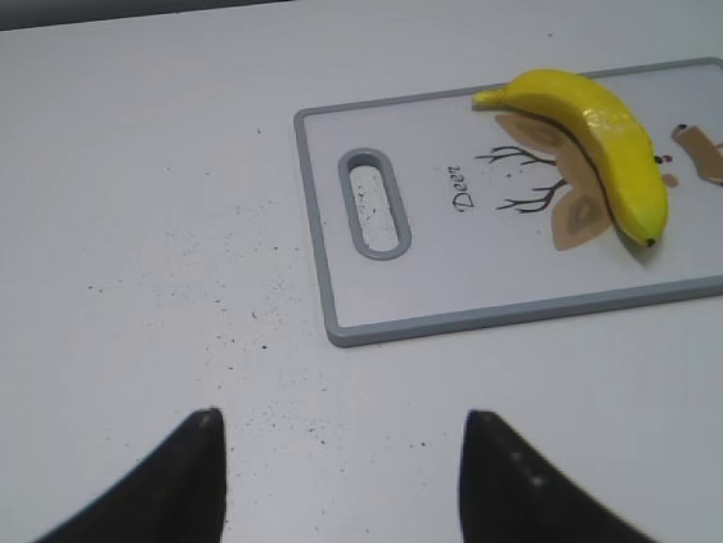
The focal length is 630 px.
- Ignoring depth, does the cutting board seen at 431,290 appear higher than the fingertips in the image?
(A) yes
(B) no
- A
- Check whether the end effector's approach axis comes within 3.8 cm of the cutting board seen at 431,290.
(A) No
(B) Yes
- A
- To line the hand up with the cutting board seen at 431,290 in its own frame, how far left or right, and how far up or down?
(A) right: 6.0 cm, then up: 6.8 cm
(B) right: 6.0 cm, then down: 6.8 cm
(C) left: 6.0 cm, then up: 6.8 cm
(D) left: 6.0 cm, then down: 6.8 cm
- B
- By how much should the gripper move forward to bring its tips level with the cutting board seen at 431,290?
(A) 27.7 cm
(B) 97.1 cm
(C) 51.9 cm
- A
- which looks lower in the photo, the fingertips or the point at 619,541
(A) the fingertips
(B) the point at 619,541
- B
